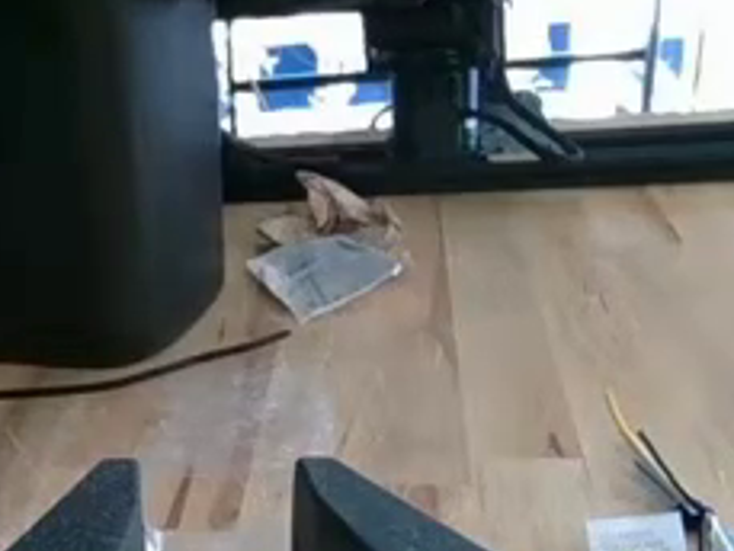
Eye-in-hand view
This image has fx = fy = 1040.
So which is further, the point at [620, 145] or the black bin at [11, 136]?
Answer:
point at [620, 145]
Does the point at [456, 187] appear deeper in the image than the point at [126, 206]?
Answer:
Yes
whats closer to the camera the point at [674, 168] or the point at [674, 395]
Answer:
point at [674, 395]
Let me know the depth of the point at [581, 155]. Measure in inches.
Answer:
29
